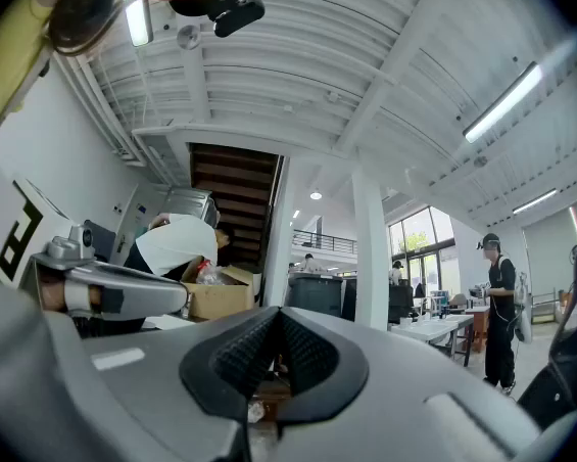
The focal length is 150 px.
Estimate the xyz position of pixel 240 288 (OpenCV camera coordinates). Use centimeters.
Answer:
(-33.4, 40.5, 101.2)

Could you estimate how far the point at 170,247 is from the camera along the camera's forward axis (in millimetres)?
1086

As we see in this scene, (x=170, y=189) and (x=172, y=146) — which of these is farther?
(x=172, y=146)

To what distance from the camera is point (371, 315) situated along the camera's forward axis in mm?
1159

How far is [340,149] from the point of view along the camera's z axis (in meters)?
1.644

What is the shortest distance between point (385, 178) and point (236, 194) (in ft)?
6.967

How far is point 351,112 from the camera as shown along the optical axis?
1.353 m

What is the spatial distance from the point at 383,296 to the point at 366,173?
1351 millimetres

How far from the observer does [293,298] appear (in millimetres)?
1442

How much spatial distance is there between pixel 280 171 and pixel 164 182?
2.263 meters

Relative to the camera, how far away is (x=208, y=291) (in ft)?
3.203

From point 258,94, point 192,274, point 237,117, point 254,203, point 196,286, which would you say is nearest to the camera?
point 196,286

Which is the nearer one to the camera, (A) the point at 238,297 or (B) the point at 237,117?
(A) the point at 238,297

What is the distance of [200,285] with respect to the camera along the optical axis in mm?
976

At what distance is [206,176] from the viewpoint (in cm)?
204.4

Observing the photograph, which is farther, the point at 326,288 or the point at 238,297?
the point at 326,288

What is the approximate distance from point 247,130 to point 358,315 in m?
2.210

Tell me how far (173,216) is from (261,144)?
47.52 inches

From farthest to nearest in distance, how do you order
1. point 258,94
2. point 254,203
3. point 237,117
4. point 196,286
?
1. point 254,203
2. point 237,117
3. point 258,94
4. point 196,286

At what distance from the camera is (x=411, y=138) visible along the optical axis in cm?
144.2

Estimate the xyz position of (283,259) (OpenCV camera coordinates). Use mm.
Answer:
(-45, 253, 1372)

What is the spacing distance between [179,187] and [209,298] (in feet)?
3.978

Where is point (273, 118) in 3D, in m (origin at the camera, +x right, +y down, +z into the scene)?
(-0.162, -1.276, 1.516)
